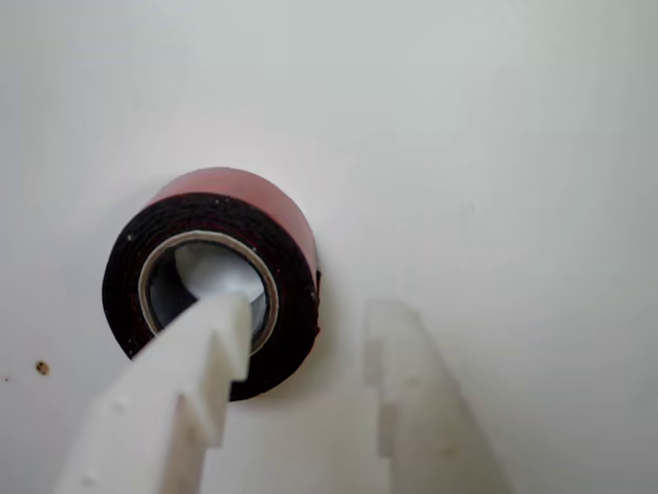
Input: How far is point <166, 208> from me, looking through this camera?
Output: Around 3.7 in.
Input: Ranking point <141, 50> and the red roll at <221, 220> by distance from the camera, which comes out farther?
Output: Point <141, 50> is farther.
Input: Straight-line distance, point <141, 50> to the red roll at <221, 220>?
Output: roughly 4.0 in
Input: Estimate depth: point <64, 286>.
Output: Its depth is about 5.3 in.
Input: Estimate the extra distance from the camera to point <529, 217> compared with point <181, 226>.
Output: Just about 1.3 in.
Input: What distance separates point <555, 321> from point <166, 208>?
Output: I'd say 7.6 in.
Input: Estimate how far from the lens point <555, 321> is.
Output: 5.2 in from the camera.
